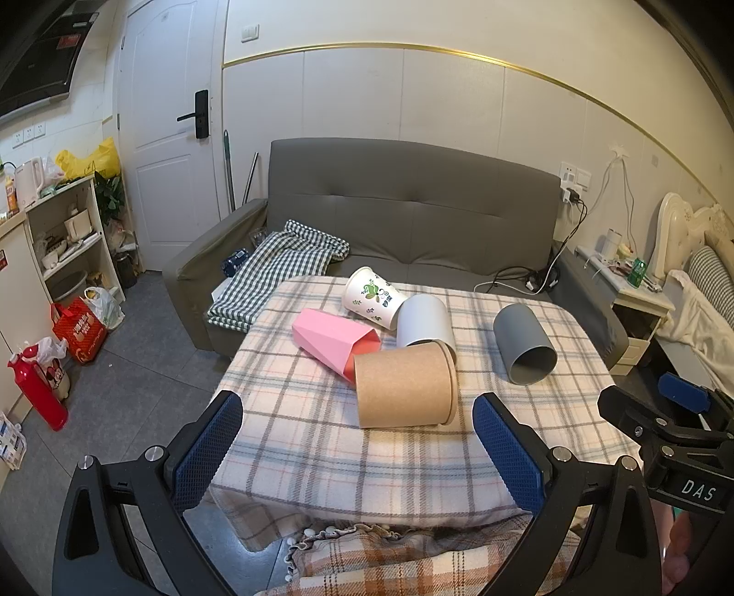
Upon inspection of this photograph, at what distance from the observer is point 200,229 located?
1316 millimetres

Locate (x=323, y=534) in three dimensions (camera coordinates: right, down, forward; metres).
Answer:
(-0.032, 0.209, 0.207)

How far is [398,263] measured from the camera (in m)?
1.015

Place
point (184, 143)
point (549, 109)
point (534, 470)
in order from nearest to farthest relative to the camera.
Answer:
point (534, 470) → point (549, 109) → point (184, 143)

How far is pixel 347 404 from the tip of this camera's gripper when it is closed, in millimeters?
179

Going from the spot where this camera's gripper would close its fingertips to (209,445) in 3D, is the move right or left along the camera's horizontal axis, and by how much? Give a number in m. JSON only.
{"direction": "left", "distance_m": 0.048}

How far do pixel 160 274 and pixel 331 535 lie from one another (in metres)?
1.917

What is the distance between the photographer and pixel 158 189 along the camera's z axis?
1.204 m

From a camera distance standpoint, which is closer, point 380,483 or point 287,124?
point 380,483

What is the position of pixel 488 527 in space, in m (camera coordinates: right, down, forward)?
(0.127, 0.206, 0.193)

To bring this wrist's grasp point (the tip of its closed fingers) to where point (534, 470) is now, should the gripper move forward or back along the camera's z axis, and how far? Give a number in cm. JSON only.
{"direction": "back", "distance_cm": 7.1}

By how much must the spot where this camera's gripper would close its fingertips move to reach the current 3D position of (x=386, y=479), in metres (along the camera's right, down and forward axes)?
(0.028, 0.117, 0.097)

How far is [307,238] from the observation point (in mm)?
1023

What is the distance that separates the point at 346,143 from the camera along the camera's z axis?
0.894 m

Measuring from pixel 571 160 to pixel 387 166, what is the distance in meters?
0.798

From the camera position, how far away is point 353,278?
1.292 feet

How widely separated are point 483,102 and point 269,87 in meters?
0.855

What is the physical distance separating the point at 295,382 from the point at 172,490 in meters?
0.267

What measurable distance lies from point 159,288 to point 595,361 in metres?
1.938

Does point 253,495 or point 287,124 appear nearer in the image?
point 253,495

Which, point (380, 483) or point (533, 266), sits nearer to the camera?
point (380, 483)

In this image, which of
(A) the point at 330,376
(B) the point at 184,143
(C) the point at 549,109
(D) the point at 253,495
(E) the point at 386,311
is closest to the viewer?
(D) the point at 253,495

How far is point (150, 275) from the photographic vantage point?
1534 mm

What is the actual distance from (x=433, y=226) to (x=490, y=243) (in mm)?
225

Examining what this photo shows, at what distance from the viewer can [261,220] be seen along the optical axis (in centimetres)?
106.4

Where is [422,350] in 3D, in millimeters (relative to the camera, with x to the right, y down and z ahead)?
(61, 33, 257)

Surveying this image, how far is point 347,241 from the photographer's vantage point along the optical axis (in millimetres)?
1047
